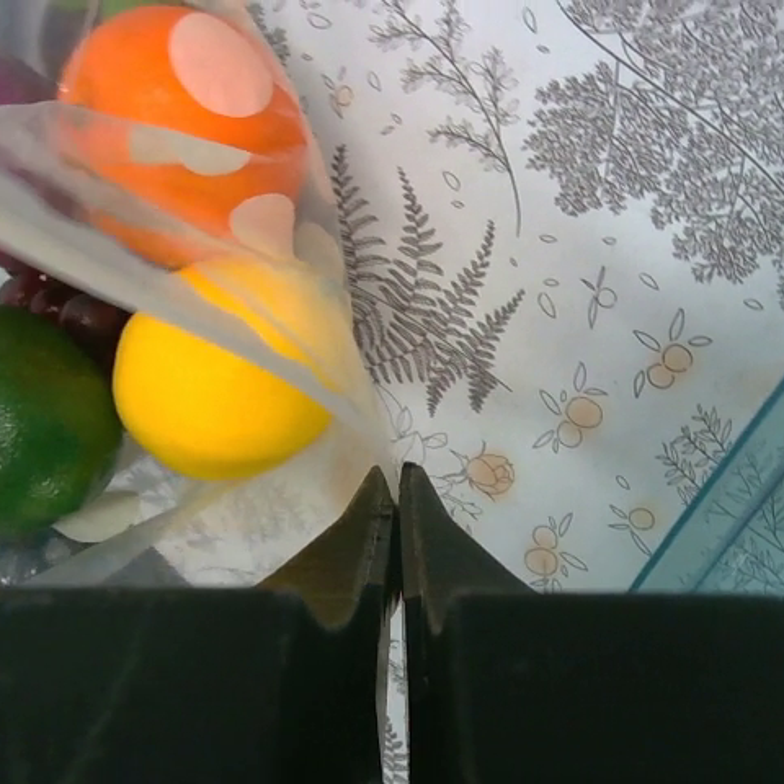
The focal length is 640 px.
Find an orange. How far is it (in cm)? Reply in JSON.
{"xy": [162, 66], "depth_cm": 17.2}
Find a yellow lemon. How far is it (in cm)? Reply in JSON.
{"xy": [213, 415], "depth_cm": 17.6}
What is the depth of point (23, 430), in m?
0.183
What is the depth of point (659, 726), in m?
0.030
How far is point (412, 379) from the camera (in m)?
0.259
